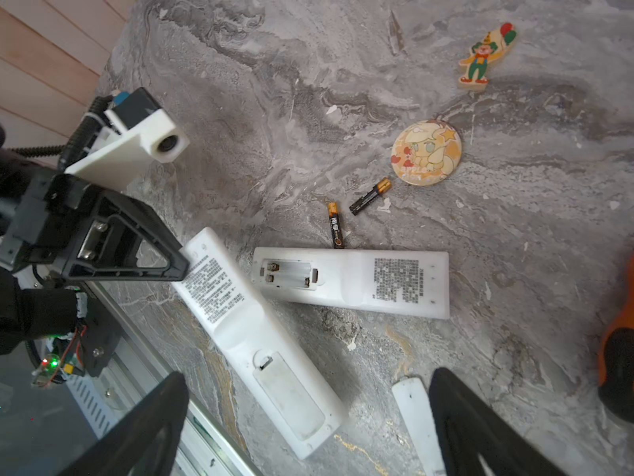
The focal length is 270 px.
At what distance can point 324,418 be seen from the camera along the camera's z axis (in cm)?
19.4

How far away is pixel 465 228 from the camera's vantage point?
0.23m

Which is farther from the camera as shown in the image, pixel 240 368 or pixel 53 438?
pixel 53 438

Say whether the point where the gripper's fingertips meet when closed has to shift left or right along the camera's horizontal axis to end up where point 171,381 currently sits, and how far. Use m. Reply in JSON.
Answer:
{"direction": "left", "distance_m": 0.041}

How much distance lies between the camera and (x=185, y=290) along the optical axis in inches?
7.92

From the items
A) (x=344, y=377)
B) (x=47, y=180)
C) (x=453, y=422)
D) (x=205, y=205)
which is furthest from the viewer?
(x=205, y=205)

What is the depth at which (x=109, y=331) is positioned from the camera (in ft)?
1.13

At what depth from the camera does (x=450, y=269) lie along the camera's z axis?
0.737ft

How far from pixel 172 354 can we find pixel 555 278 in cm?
37.6

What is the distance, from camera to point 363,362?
23.6 cm

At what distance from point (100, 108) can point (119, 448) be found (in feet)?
0.80

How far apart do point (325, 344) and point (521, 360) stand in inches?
5.89

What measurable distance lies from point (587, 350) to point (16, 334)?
0.54 metres

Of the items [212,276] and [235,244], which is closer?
[212,276]

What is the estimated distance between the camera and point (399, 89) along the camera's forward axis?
26.3 cm

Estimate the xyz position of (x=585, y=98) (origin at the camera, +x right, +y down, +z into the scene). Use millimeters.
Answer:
(204, -99, 211)

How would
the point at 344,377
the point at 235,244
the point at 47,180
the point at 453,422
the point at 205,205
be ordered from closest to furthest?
the point at 453,422 → the point at 47,180 → the point at 344,377 → the point at 235,244 → the point at 205,205

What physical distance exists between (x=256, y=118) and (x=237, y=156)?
5.0 centimetres

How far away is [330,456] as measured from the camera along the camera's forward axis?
0.23 m

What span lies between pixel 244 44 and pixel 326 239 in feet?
0.92

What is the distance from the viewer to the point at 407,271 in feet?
0.72

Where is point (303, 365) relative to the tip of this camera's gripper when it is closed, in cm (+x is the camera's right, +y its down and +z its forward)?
(-0.6, 4.0, 10.4)

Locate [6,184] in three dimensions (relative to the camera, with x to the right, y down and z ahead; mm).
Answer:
(-230, -37, 184)

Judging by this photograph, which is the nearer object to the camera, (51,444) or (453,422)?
(453,422)

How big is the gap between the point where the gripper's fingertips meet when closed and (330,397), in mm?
122

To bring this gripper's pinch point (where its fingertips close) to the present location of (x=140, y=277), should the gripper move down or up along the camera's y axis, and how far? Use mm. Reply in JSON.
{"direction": "up", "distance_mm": 22}

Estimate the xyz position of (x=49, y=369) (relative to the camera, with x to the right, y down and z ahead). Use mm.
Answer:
(-379, 175, 360)
